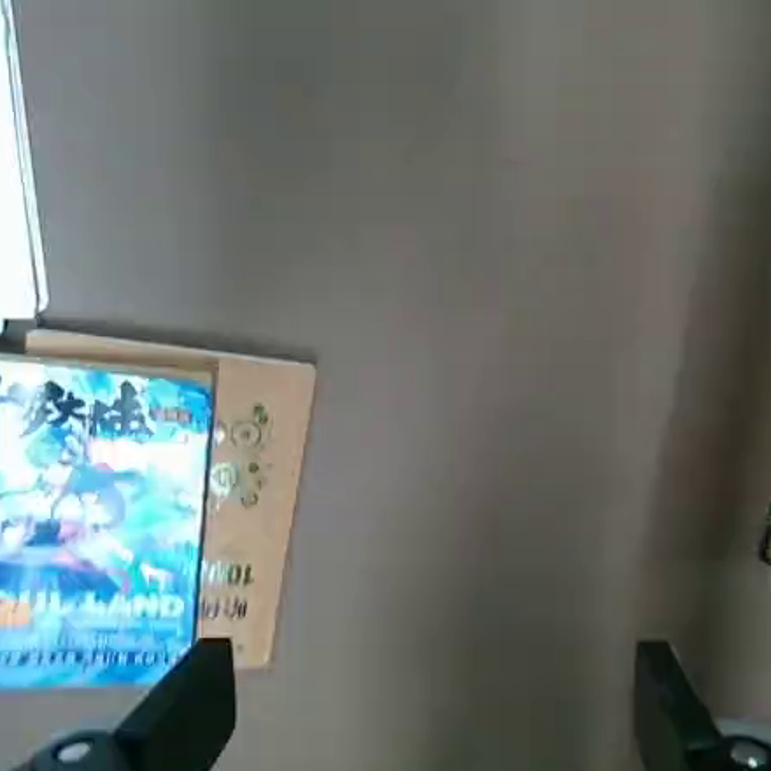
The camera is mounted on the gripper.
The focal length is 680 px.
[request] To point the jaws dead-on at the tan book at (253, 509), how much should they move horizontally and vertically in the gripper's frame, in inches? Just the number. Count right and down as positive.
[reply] [-6.0, 1.8]
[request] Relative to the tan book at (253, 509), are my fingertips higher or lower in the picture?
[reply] lower
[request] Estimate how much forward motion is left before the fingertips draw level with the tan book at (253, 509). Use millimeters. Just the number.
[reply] 314
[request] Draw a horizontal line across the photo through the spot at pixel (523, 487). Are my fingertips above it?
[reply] no
